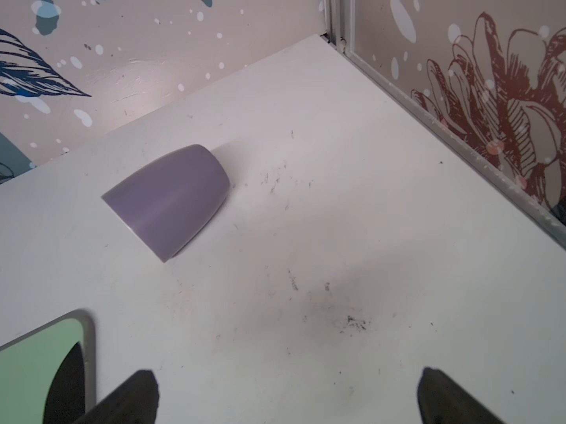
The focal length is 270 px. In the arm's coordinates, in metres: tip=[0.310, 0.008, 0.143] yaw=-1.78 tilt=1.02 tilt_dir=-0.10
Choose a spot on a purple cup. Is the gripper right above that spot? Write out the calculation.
Purple cup: at (169, 197)
Spot straight below the gripper: (315, 399)
Gap right in the image ~ -0.128 m
Gap up in the image ~ 0.153 m
Image right, in the arm's axes = (cos(yaw), sin(yaw)) = (cos(-1.78), sin(-1.78)) = (-0.208, -0.978)
Image up, in the arm's axes = (-sin(yaw), cos(yaw)) = (0.978, -0.208)
Move = gap right * image right + gap up * image up = -0.128 * (-0.208, -0.978) + 0.153 * (0.978, -0.208) = (0.176, 0.093) m
New position = tip + move = (0.310, 0.008) + (0.176, 0.093) = (0.486, 0.101) m
Length of the move = sqrt(0.176**2 + 0.093**2) = 0.199 m
Lined up (within 0.02 m)? 0.199 >= 0.02, so no
